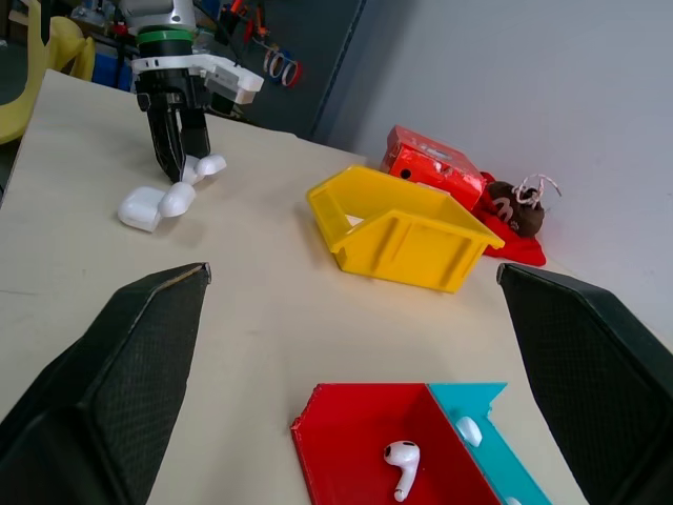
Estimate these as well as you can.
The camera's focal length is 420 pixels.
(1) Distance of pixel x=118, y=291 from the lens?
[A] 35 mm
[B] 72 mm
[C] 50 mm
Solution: [B]
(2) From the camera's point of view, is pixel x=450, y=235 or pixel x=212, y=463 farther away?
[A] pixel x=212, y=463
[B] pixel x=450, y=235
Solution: [B]
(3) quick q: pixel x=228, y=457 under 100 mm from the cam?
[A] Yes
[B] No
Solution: [B]
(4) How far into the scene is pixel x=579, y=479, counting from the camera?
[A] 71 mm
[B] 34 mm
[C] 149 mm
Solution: [A]
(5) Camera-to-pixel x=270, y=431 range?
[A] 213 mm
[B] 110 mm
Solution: [A]
